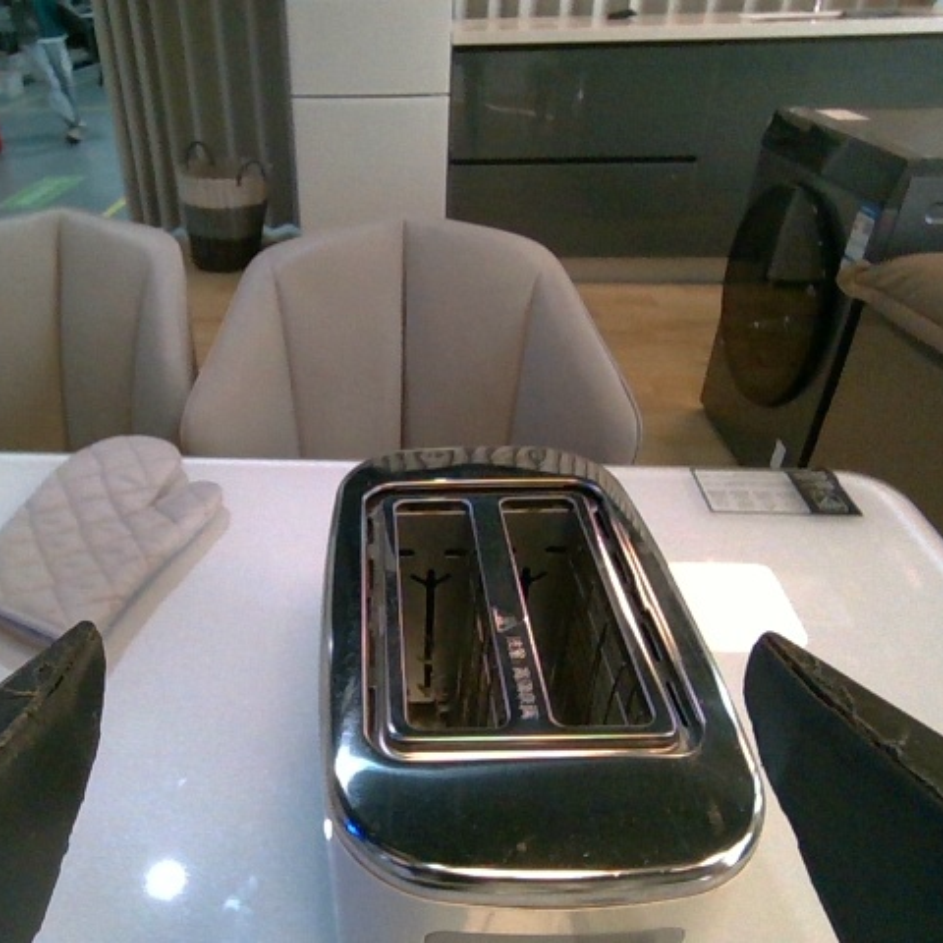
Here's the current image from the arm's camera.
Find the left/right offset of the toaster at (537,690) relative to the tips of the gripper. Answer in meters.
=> 0.059m to the right
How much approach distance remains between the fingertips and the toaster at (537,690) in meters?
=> approx. 0.140m
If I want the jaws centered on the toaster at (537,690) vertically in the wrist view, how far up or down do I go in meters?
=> 0.147m down
